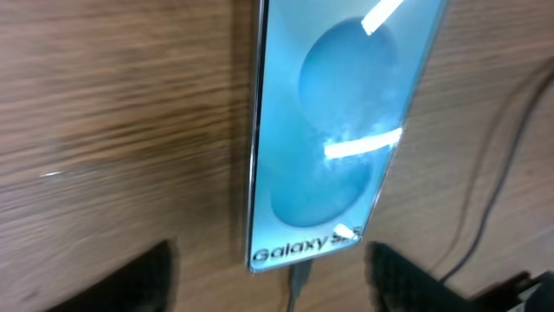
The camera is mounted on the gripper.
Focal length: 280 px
The phone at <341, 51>, relative to the gripper: left side or right side? Answer: Right.
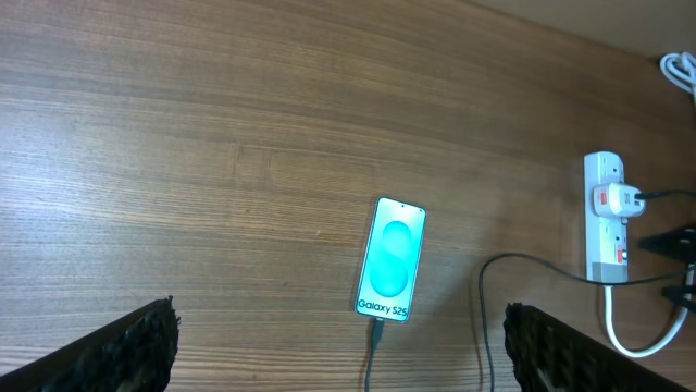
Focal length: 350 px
The phone, relative to the gripper: left side or right side? Answer: Right.
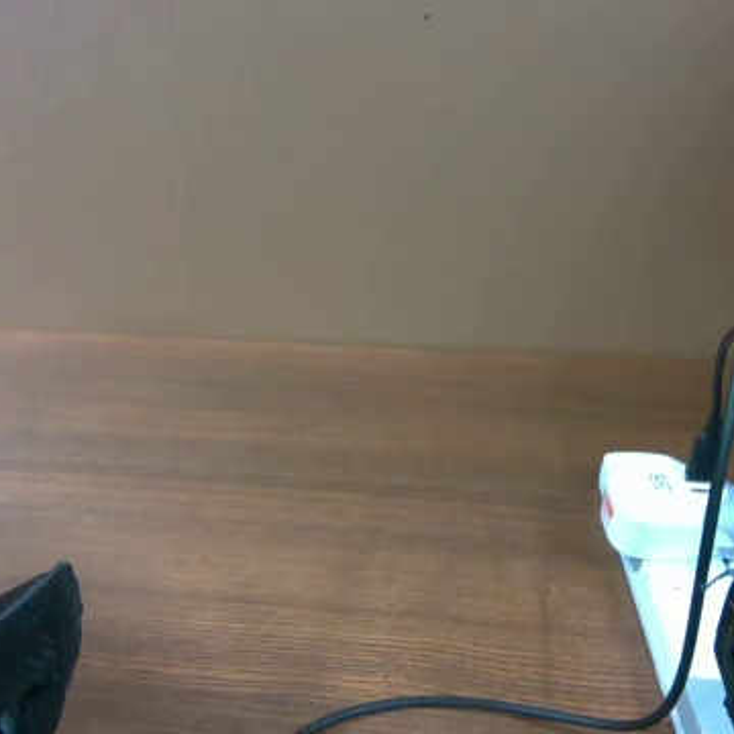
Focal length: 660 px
The white adapter at <655, 502>, relative to the gripper: left side or right side? Answer: Right.
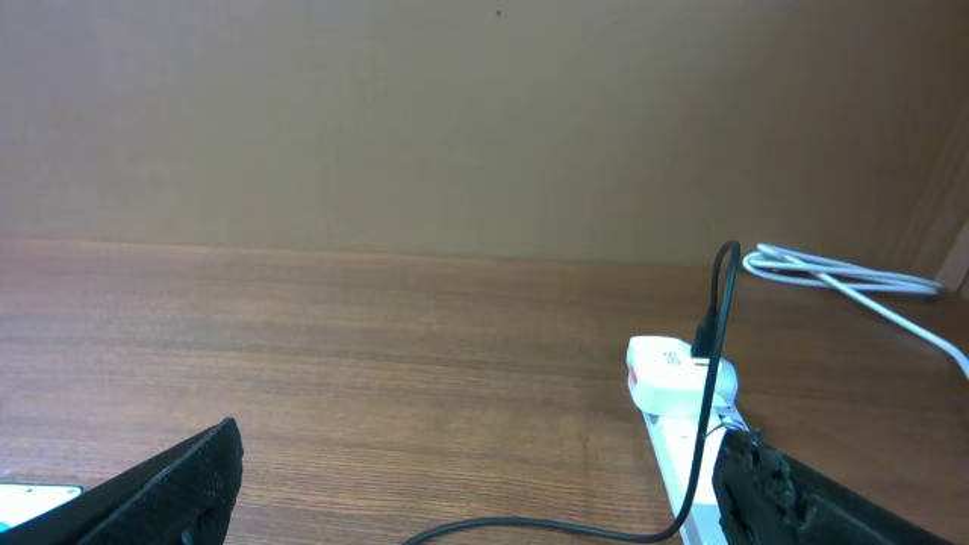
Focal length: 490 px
The white adapter at <668, 373>, relative to the gripper: left side or right side? Answer: Right.
